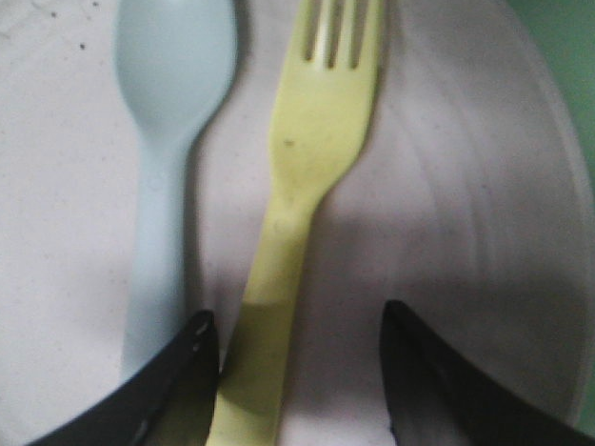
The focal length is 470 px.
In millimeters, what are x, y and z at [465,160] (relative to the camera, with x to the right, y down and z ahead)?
(41, -15, 115)

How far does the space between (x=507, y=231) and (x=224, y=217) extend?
7.3 cm

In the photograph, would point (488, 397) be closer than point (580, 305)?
Yes

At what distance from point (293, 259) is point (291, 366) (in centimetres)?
3.1

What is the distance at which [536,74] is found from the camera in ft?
0.38

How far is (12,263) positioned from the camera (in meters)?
0.14

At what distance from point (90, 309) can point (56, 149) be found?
46 millimetres

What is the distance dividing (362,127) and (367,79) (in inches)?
0.45

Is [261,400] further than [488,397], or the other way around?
[261,400]

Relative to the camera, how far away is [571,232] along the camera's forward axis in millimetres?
119

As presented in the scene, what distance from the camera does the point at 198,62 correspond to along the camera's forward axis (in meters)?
0.12

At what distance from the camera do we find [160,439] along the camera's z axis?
0.08 m

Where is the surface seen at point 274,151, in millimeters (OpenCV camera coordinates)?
(-6, -19, 120)

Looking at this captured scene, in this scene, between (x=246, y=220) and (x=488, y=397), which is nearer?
(x=488, y=397)

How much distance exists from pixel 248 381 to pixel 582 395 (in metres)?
0.09

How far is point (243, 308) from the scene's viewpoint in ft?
0.40

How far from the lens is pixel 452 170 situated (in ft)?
0.38

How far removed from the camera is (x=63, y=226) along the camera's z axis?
0.436ft

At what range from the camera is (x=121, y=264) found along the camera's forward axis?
0.13 m

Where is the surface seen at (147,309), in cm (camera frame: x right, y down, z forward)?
(-4.0, 2.3, 12.6)
